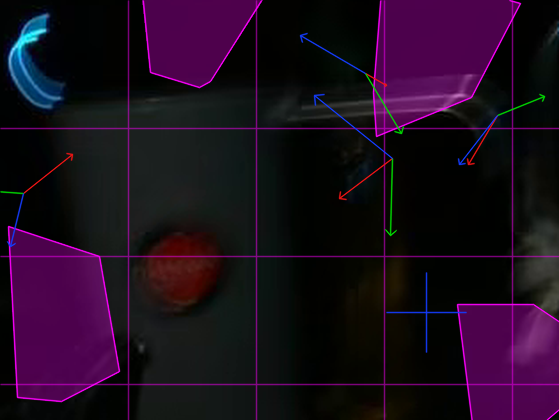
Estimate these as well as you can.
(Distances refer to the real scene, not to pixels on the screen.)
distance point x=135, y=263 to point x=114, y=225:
2.4 cm
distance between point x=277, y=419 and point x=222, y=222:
12.8 cm
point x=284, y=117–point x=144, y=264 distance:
11.4 cm
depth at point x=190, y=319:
40.5 cm
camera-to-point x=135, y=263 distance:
41.0 cm
